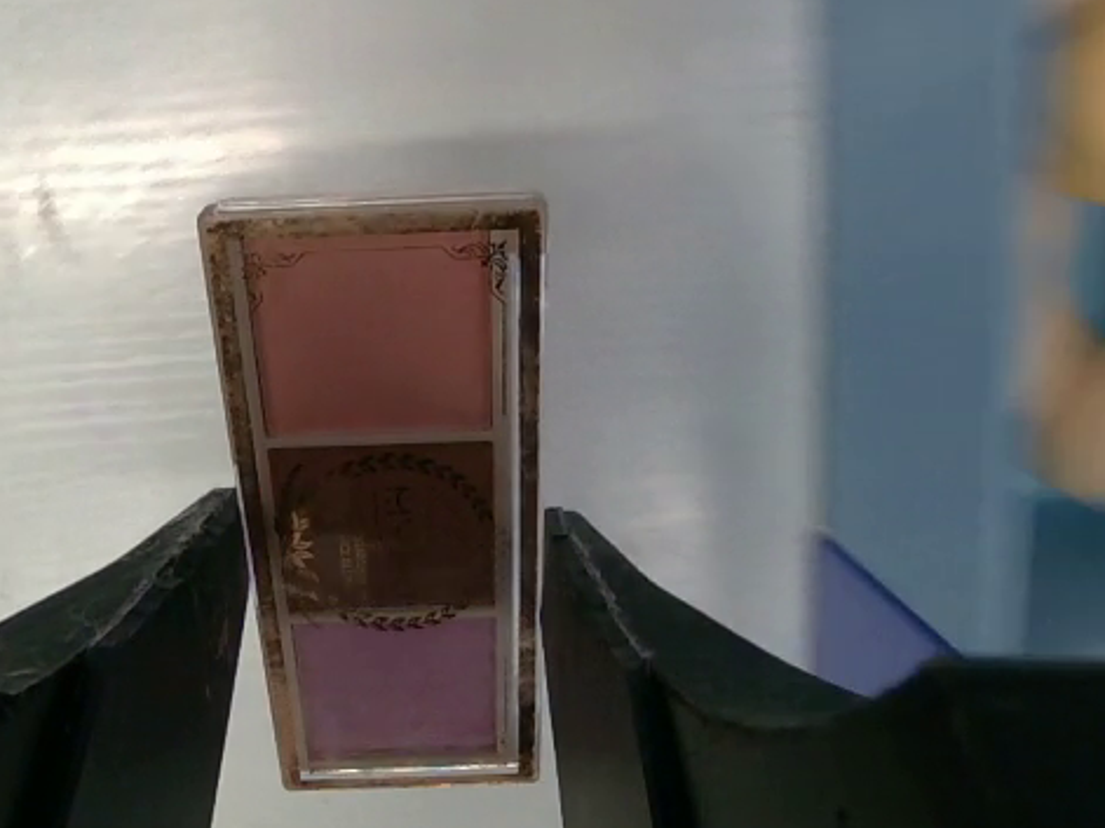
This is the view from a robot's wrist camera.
The physical width of the pink eyeshadow palette seen at (376, 324) comes out to 4.3 centimeters.
